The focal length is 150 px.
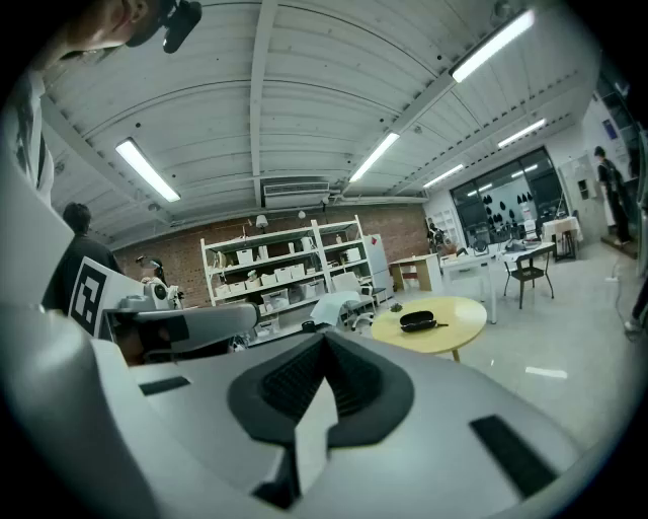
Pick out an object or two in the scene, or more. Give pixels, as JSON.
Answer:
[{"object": "case", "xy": [416, 320]}]

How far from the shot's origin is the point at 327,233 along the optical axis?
3.52 m

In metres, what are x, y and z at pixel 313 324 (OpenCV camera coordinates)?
(-0.173, 1.106, 2.400)

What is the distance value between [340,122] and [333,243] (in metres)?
2.43

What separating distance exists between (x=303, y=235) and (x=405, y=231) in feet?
11.09

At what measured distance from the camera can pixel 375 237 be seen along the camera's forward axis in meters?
3.27

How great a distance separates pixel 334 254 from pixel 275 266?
1.33 meters

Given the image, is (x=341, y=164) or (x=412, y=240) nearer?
(x=341, y=164)

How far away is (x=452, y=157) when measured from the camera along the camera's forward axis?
7.897 ft

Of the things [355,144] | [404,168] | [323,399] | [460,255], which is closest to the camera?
[323,399]

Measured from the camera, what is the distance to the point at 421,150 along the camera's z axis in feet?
8.11

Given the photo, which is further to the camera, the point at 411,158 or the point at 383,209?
the point at 383,209

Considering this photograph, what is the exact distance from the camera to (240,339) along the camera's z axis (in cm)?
202.1

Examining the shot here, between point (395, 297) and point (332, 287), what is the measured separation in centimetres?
157.4

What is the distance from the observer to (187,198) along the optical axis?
2123 mm

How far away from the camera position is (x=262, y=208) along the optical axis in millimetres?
3064

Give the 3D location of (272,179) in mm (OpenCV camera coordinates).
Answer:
(-929, -1418, 2542)

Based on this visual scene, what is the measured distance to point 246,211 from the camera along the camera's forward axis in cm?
288.1
